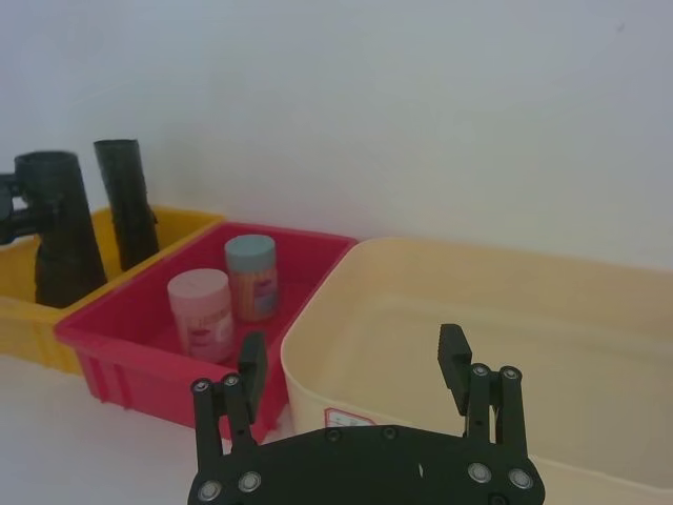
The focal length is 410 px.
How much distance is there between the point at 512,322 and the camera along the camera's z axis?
0.423m

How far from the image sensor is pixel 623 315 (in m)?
0.396

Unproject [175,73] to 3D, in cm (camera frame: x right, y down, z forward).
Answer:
(-18.8, -20.7, 47.2)

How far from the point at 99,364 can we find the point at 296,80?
320 millimetres

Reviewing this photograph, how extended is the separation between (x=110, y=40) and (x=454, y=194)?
436 mm

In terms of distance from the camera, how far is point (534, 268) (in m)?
0.416

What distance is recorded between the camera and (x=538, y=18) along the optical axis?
0.332m

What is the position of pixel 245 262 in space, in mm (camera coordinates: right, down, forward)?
(-88, 9, 394)

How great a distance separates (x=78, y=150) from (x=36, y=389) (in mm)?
360

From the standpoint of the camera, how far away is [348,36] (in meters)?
0.395

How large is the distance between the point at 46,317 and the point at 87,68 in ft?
1.133

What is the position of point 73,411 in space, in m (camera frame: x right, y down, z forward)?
(-0.210, 0.126, 0.323)

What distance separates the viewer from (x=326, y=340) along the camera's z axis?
363 mm

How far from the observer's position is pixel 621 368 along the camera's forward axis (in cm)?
36.1

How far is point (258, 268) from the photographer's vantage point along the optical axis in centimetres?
40.0

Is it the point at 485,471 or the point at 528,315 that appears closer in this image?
the point at 485,471

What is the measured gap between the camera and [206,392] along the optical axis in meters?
0.143

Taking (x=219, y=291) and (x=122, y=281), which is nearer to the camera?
(x=219, y=291)

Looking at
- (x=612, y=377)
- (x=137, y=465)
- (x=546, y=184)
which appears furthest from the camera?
(x=546, y=184)

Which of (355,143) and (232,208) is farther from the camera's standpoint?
(232,208)

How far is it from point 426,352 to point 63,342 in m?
0.298

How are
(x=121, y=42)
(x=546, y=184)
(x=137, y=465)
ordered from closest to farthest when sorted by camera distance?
(x=137, y=465) → (x=546, y=184) → (x=121, y=42)

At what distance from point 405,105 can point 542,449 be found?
317mm
